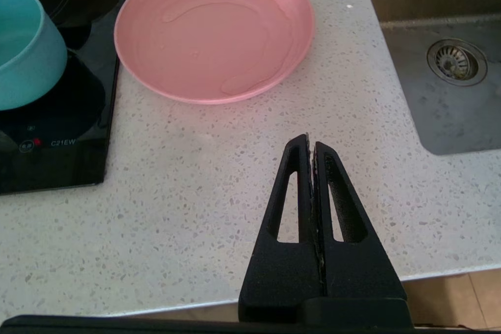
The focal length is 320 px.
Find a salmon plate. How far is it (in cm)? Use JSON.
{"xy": [214, 37], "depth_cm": 35.5}
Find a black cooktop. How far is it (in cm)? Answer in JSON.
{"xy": [40, 148], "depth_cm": 29.2}
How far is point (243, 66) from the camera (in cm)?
33.6
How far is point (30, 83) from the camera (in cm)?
28.3
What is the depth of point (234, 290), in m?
0.248
